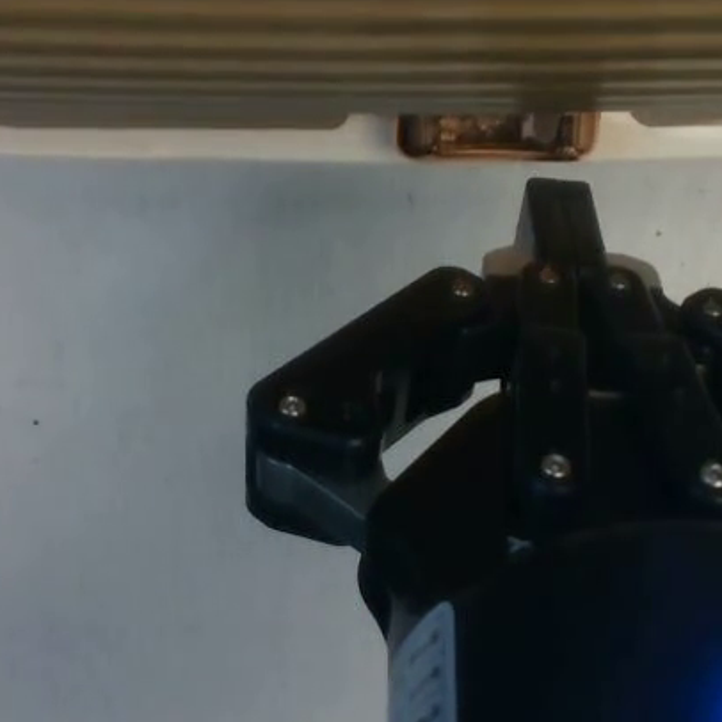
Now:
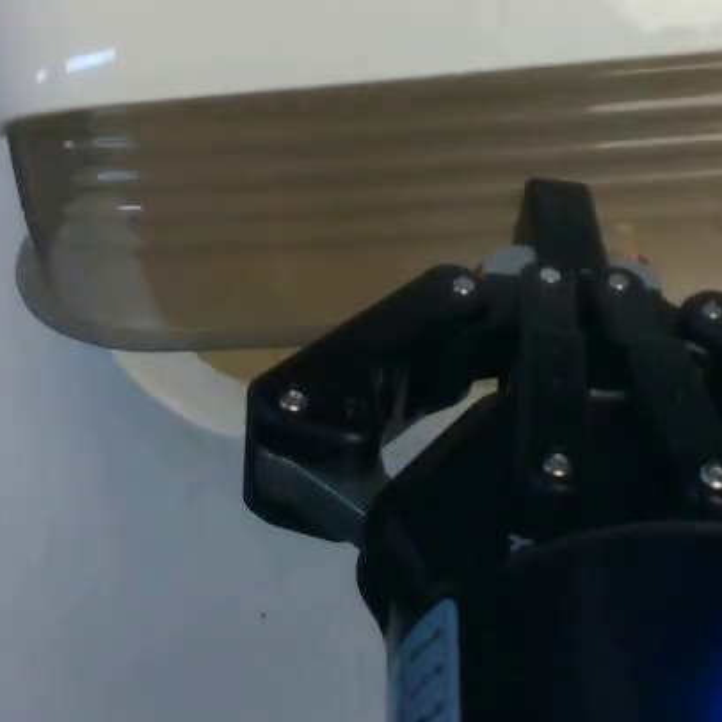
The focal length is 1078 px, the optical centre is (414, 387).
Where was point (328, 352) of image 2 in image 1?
moved
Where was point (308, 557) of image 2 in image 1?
[89, 347]
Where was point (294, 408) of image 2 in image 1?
moved
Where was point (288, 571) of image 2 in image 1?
[62, 366]
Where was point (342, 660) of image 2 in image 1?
[140, 481]
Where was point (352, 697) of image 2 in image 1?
[155, 527]
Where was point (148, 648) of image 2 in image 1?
out of view
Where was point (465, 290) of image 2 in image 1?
moved
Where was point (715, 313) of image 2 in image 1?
moved
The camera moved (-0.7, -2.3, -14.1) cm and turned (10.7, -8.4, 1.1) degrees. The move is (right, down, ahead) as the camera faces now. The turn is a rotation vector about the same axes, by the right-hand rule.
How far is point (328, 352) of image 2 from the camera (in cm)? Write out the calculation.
In image 1: it moved, so can't triangulate
Estimated depth ≈ 16.7 cm
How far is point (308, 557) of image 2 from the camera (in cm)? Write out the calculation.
In image 1: (89, 347)
Lens distortion: small
Corrected for the turn = (89, 347) rotated by (-10.7, 8.4, -1.1) degrees = (254, 553)
Shift in x = 254 − 308 = -54 px
Pixels from centre = 254 − 414 = -160 px
Depth = (focal length × move right − pixels from centre × move ahead) ÷ shift = (1078 × (-0.7) − (-160) × (-14.1)) ÷ (-54) = (-754.6 − 2256) ÷ (-54) = -3010.6 ÷ (-54) = 55.8 cm
